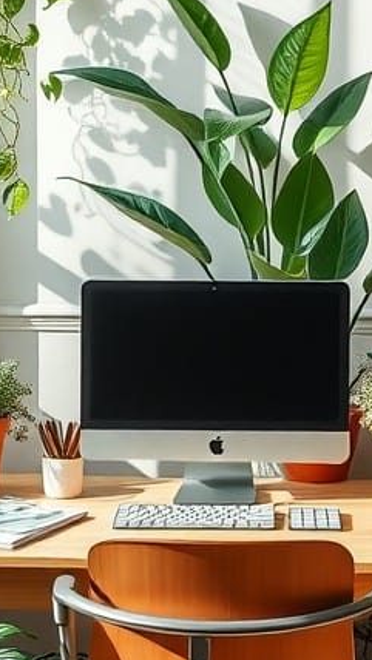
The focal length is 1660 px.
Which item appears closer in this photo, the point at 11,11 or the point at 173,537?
the point at 173,537

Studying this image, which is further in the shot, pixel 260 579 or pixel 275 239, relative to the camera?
pixel 275 239

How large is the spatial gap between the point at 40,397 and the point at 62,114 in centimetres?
64

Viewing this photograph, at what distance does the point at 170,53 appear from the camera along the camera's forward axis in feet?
11.9

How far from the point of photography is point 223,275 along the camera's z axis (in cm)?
366

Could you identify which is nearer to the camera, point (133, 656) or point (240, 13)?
point (133, 656)

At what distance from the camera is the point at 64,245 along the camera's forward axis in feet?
12.2

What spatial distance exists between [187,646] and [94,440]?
69cm

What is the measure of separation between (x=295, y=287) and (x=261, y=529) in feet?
1.61

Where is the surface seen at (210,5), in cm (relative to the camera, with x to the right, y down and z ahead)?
(5, -71, 361)

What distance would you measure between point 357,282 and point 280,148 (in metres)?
0.34

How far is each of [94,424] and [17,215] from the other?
0.66 metres

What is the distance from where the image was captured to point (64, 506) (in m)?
3.28

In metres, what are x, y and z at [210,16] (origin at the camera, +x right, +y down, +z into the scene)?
(0.05, -0.66, 3.48)

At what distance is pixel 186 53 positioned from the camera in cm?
362

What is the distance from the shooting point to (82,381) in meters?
3.25

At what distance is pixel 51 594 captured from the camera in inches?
118

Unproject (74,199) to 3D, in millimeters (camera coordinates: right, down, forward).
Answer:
(-248, -291, 3697)

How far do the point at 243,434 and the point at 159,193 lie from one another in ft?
2.21

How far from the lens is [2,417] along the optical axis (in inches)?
132

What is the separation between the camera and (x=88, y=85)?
366cm
